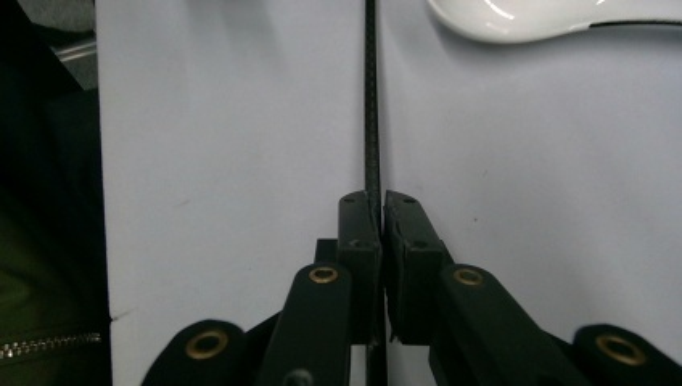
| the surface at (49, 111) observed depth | 23.0 centimeters |
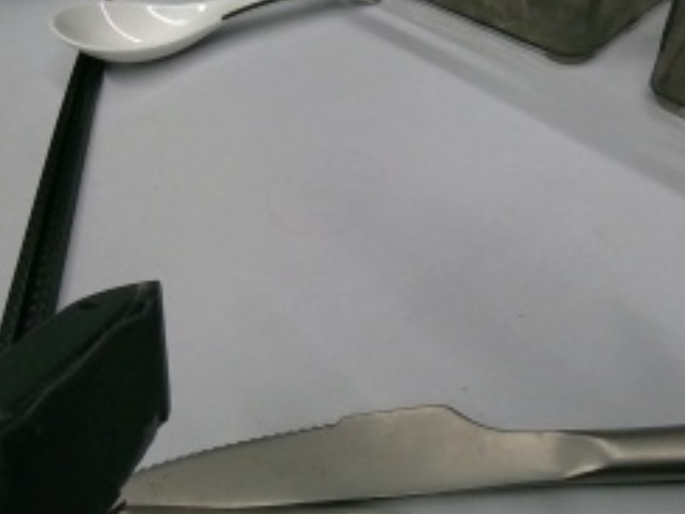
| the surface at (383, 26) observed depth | 25.3 centimeters |
